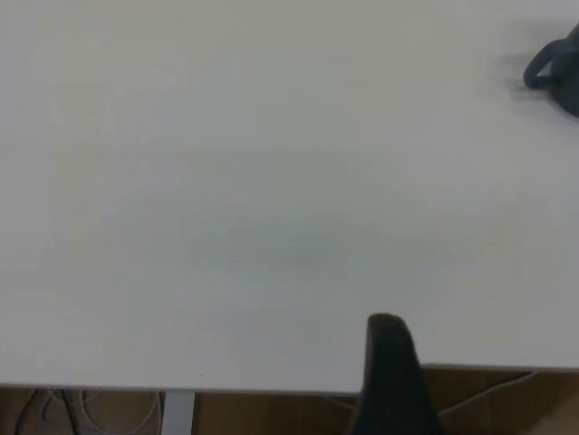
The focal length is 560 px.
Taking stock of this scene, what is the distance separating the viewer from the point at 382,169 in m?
0.539

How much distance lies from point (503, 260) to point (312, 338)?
184 millimetres

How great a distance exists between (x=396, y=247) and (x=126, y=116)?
290mm

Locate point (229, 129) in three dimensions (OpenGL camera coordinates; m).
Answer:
(-0.059, 0.086, -0.556)

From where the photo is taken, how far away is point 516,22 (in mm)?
613

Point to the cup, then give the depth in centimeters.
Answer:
(564, 70), 53.3 centimeters

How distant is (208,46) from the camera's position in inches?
23.60

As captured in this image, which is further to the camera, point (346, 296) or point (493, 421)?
point (493, 421)

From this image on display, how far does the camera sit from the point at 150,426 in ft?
4.351

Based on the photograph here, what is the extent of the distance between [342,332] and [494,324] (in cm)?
12.9

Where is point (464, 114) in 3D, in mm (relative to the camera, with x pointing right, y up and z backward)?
(173, 103, -566)

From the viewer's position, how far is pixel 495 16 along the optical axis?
617mm

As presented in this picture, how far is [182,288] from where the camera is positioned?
488 millimetres

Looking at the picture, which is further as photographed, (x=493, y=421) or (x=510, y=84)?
(x=493, y=421)

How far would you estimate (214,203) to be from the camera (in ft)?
1.712

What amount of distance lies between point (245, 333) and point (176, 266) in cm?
8.6

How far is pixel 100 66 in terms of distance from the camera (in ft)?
1.928

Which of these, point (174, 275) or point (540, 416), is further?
point (540, 416)
